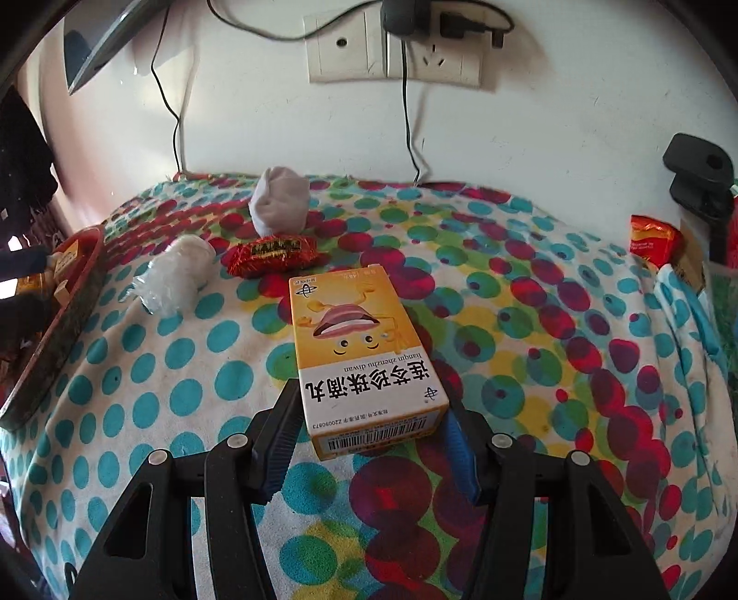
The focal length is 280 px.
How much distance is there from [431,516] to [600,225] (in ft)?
1.000

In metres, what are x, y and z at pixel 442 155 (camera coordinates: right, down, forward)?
(0.072, -0.155, 0.243)

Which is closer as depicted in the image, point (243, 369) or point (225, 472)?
point (225, 472)

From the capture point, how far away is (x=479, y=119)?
20.1 cm

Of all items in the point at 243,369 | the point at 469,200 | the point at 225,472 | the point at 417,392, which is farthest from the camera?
the point at 469,200

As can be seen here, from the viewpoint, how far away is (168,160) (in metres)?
0.362

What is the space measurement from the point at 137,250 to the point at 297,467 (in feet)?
1.005

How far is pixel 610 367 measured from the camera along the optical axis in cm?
12.7

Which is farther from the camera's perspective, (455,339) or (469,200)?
(469,200)

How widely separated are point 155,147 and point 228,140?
215 millimetres

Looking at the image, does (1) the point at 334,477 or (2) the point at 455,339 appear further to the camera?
(2) the point at 455,339

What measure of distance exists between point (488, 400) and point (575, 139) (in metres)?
0.242

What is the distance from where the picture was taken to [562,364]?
13.4 cm

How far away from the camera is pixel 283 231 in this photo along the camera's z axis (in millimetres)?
200

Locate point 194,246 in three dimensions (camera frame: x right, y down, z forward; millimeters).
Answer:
(-128, -49, 177)

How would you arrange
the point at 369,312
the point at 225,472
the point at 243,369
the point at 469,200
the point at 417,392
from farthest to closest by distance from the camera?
1. the point at 469,200
2. the point at 243,369
3. the point at 369,312
4. the point at 417,392
5. the point at 225,472

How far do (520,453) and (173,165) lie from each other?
1.897 feet

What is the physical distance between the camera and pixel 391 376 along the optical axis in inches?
3.96

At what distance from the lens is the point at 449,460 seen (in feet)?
0.359

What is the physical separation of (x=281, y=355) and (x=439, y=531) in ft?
0.389

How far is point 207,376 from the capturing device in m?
0.142

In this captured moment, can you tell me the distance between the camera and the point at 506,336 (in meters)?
0.151

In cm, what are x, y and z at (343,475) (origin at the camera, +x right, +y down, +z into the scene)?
(-1.1, 7.0, 10.8)
